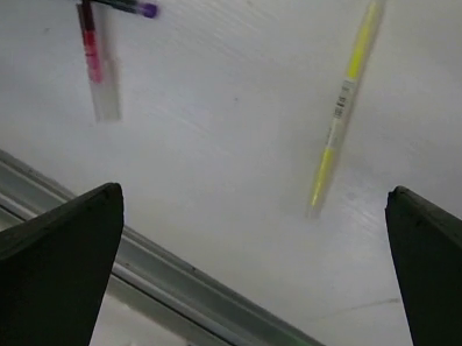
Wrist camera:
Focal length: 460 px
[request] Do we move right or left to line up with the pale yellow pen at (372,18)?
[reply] Right, as far as I can tell.
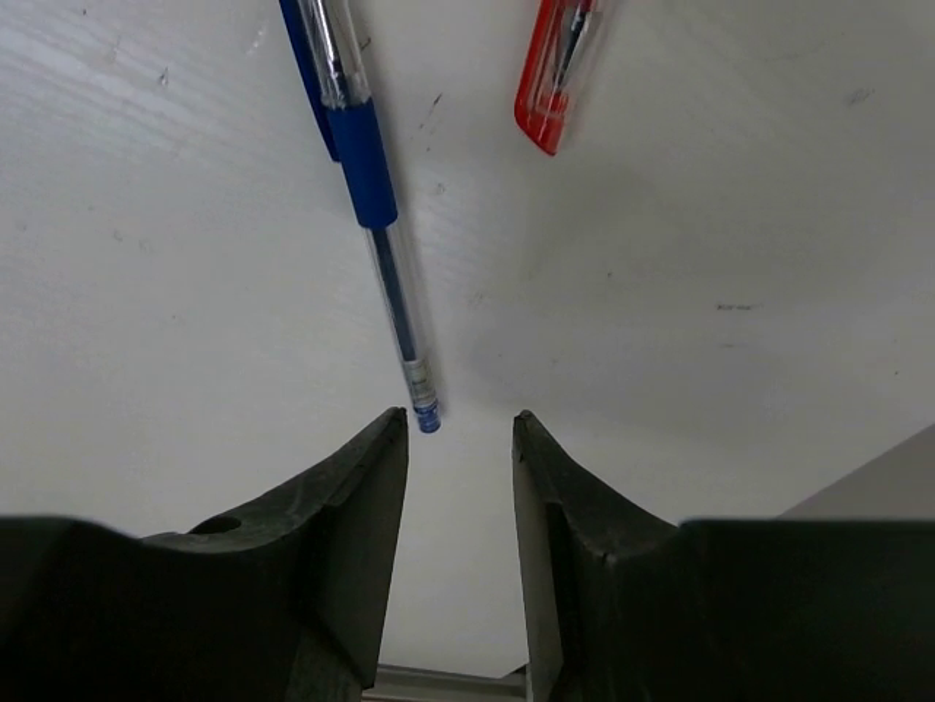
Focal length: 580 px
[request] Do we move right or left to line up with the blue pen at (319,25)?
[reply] Left, as far as I can tell.
